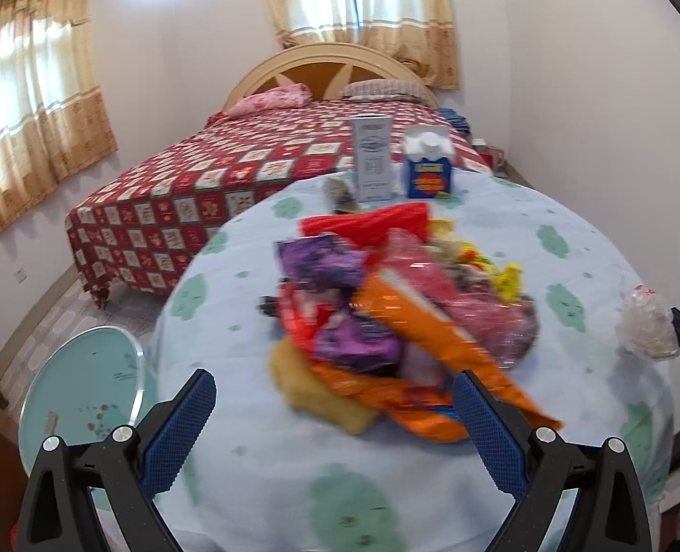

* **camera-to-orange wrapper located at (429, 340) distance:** 136 mm.
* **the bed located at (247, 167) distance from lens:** 696 mm.
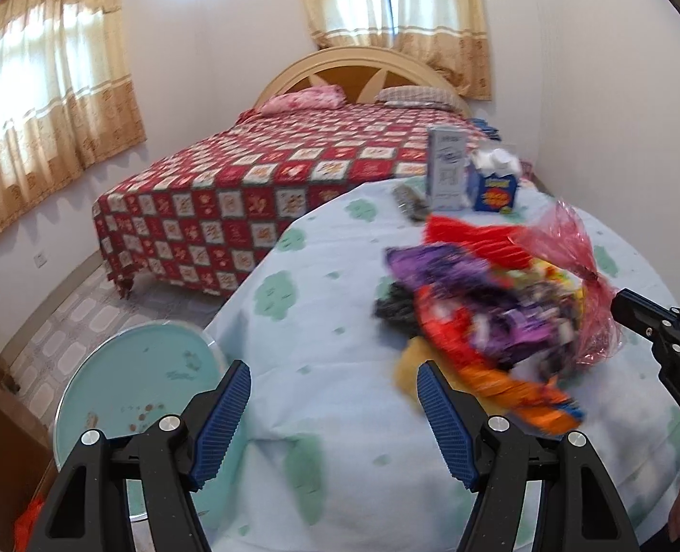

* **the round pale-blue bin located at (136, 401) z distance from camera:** 301 mm.
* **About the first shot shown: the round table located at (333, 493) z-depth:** 129 mm.
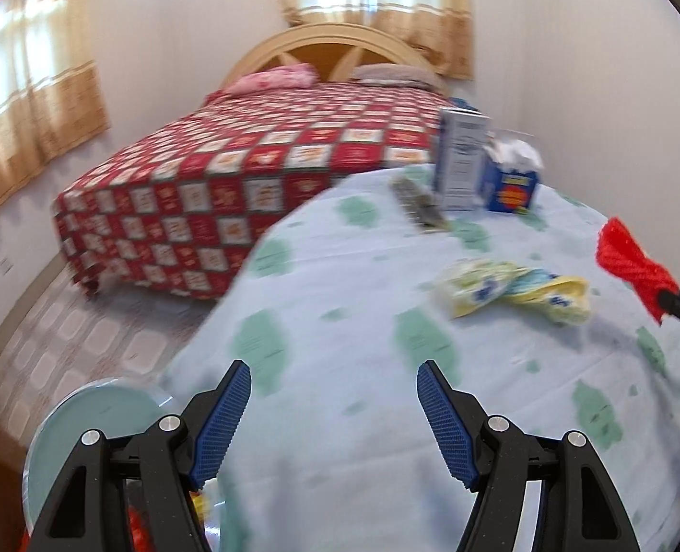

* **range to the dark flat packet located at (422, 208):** 334 mm.
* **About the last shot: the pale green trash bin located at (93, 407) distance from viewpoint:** 187 mm.
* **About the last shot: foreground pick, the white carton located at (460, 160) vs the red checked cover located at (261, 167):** The white carton.
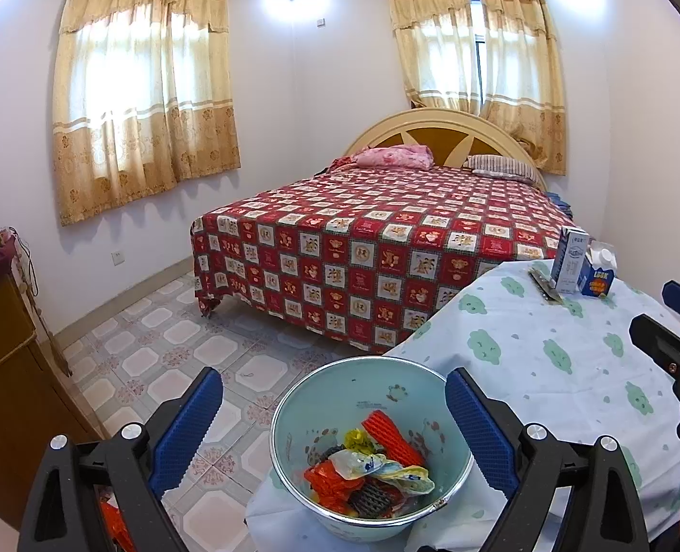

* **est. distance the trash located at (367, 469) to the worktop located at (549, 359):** 284 mm.
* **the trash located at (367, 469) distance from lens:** 295 mm.
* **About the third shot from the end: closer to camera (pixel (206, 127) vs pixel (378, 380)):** Pixel (378, 380).
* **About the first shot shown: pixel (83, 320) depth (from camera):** 1185 mm.
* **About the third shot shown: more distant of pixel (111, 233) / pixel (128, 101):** Pixel (128, 101).
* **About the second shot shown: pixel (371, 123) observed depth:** 1254 mm.
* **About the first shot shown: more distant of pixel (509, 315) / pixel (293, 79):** Pixel (293, 79).
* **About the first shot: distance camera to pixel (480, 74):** 1848 mm.
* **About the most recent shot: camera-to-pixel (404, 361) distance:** 363 mm.
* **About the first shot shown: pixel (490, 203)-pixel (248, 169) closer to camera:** Pixel (490, 203).
